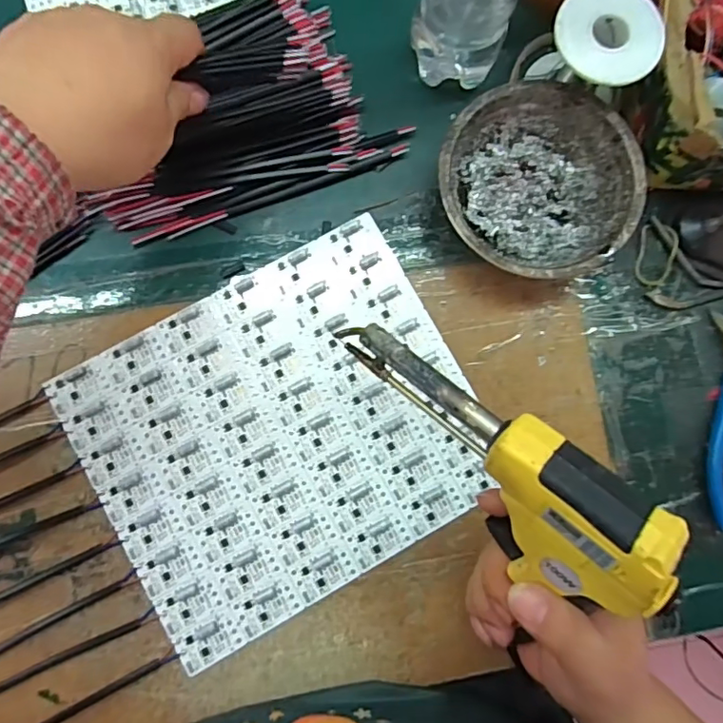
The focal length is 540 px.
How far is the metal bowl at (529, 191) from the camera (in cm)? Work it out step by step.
Edge pixels: (438, 178), (646, 178)
Physical size ~ 13.8 cm
Apparent size = 646 - 438 = 208 px
Distance from the camera = focal length * physical size / apparent size = 540 * 13.8 / 208 = 35.8 cm
